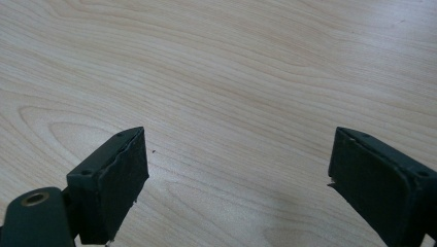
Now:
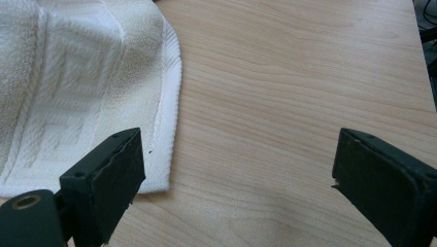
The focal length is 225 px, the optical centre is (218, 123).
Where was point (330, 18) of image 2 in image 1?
[370, 18]
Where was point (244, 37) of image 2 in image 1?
[279, 35]
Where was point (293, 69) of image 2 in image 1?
[330, 72]
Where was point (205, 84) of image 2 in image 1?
[238, 84]
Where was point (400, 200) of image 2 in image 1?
on the gripper
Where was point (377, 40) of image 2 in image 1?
[422, 45]
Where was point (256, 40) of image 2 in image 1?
[291, 39]
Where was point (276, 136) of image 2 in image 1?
[313, 143]
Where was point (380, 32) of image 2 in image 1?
[426, 35]
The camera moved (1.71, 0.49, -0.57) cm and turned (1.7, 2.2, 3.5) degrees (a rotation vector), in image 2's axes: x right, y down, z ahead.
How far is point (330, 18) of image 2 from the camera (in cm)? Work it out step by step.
In image 1: (370, 18)
Lens distortion: small
With the camera's turn undone = (370, 18) rotated by (-1.7, -2.2, -3.5) degrees = (350, 20)
Disparity in x = 350 - 330 = 20 px
Pixels from centre = 350 - 218 = 132 px
Depth = (focal length × move right - pixels from centre × move ahead) / disparity = (225 × 1.71 - 132 × (-0.57)) / 20 = (384.75 - (-75.24)) / 20 = 459.99 / 20 = 23.0 cm
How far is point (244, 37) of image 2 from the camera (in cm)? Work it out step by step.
In image 1: (279, 35)
Lens distortion: small
With the camera's turn undone = (279, 35) rotated by (-1.7, -2.2, -3.5) degrees = (264, 40)
Disparity in x = 264 - 244 = 20 px
Pixels from centre = 264 - 218 = 46 px
Depth = (focal length × move right - pixels from centre × move ahead) / disparity = (225 × 1.71 - 46 × (-0.57)) / 20 = (384.75 - (-26.22)) / 20 = 410.97 / 20 = 20.5 cm
